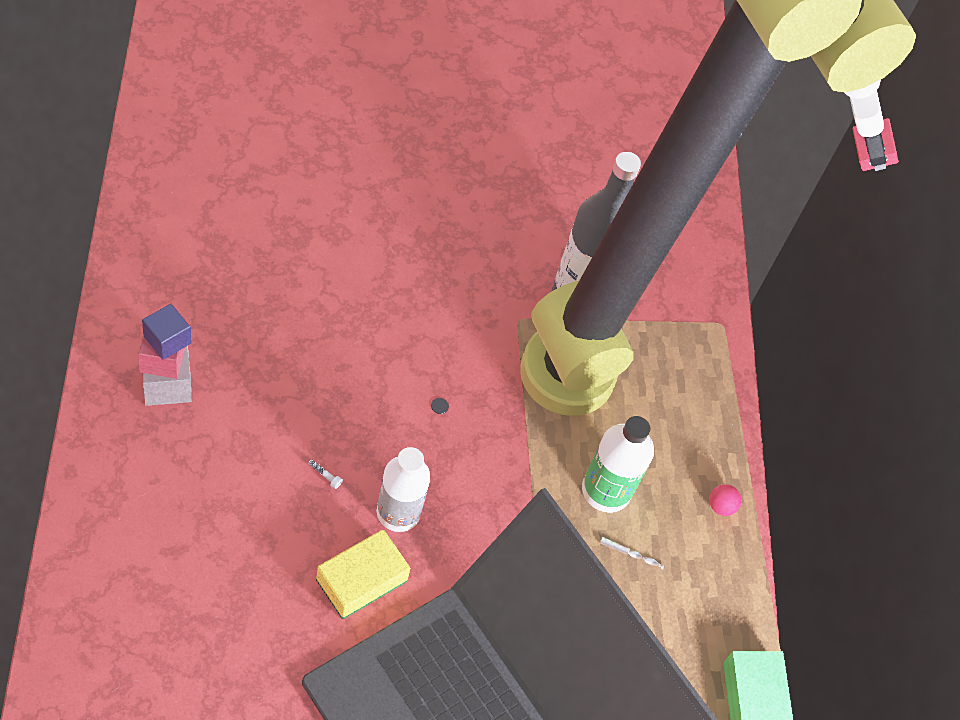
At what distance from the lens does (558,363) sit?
1859mm

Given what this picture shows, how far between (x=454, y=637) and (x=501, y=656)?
5.9 centimetres

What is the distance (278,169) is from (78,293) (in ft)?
3.58

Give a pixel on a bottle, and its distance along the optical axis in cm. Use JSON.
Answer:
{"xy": [618, 465], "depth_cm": 177.9}

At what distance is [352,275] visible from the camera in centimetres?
200.5

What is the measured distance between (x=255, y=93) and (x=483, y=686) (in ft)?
3.01

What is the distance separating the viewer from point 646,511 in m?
1.89

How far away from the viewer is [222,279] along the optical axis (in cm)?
197.2

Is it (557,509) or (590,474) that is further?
(590,474)

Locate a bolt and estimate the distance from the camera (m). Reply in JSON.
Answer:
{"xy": [326, 474], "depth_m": 1.838}

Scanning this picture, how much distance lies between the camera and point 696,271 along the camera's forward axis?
6.864ft

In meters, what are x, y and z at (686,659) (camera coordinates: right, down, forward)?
(0.247, 0.358, 1.794)

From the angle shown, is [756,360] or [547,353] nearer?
[547,353]

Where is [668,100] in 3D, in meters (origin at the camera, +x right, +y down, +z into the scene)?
(0.282, -0.388, 2.247)

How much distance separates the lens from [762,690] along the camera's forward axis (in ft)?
5.73

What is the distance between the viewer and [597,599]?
1648mm

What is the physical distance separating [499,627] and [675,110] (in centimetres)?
62.5

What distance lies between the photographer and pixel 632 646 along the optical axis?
1.62 meters

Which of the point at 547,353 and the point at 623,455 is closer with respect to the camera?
the point at 623,455
